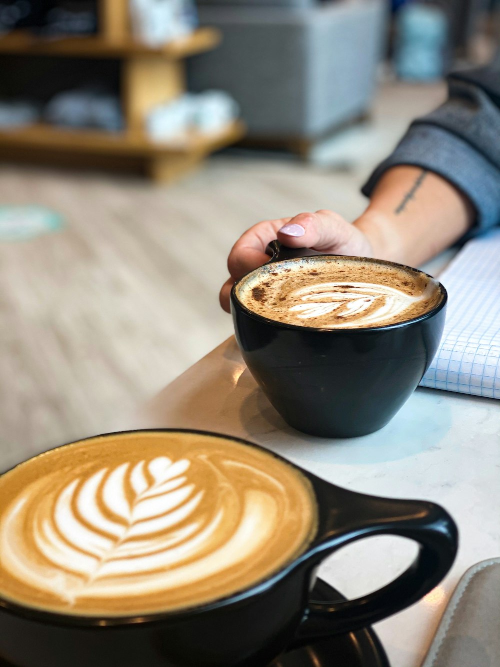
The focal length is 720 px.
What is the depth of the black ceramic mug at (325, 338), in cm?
36.8
